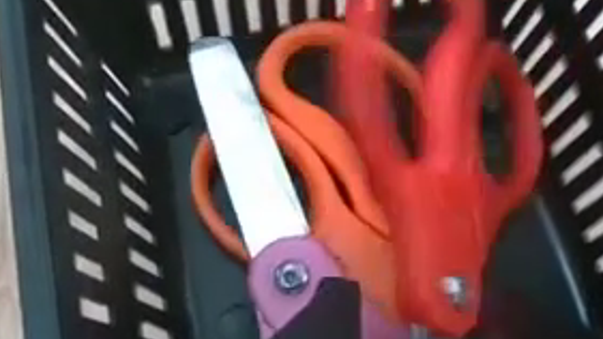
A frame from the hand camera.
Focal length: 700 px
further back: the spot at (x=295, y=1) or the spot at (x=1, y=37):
the spot at (x=295, y=1)
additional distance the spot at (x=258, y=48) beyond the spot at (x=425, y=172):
0.036 meters
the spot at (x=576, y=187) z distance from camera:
0.149 meters
